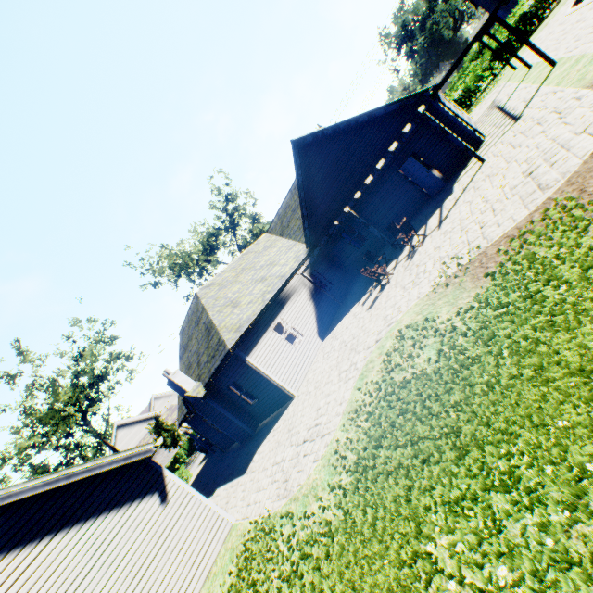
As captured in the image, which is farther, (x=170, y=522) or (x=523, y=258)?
(x=170, y=522)

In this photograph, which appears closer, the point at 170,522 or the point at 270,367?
the point at 170,522

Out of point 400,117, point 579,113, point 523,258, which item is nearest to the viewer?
point 523,258

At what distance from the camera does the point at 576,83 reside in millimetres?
8367

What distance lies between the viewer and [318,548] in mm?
4824

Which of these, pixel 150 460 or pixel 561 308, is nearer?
pixel 561 308

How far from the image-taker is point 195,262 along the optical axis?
3541cm

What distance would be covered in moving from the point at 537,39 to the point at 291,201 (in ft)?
61.4

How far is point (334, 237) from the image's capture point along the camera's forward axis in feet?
62.3

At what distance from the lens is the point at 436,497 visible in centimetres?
357

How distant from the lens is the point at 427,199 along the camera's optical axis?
1566 cm

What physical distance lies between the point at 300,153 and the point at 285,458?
50.2ft

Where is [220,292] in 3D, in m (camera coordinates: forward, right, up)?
(18.17, -4.68, 0.26)

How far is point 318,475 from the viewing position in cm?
646

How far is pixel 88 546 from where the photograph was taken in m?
7.42

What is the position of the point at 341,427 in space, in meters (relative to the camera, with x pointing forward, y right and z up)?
(7.02, 1.06, -3.11)

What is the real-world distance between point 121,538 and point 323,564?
21.3ft

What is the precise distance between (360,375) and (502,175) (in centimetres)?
714

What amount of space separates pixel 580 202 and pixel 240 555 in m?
10.1

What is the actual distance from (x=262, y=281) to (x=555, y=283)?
14.4 m

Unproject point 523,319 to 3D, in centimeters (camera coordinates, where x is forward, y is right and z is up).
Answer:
(417, 318, -32)

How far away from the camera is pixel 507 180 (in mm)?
8133

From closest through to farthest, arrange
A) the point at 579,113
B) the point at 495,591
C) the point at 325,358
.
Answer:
1. the point at 495,591
2. the point at 579,113
3. the point at 325,358
